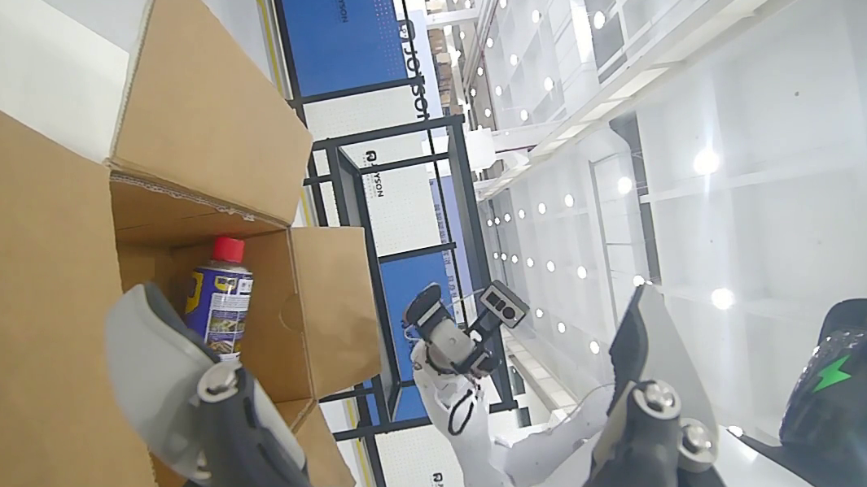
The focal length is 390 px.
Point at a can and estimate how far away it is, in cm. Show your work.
Pixel: (225, 302)
Edge pixels: (193, 289), (249, 300)
Size in the image = √((249 - 193)² + (300 - 289)²) = 57 px
Actual size ≈ 5.9 cm
Depth = focal length · actual size / size in the image = 390 · 5.9 / 57 = 40.4 cm
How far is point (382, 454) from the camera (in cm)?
333.6
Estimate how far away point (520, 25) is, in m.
5.171
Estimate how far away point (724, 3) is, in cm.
334.8
